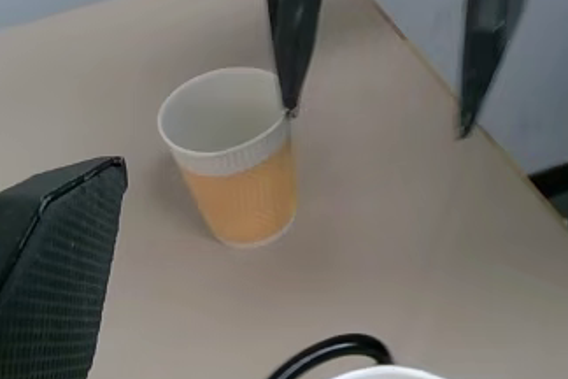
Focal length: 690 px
The estimated width of the paper cup seen at (209, 116) is 0.06 meters.
Relative to the camera, the paper cup seen at (209, 116) sits at a depth of 0.38 meters.
The real-world length of the paper cup seen at (209, 116) comes to approximately 0.10 meters.
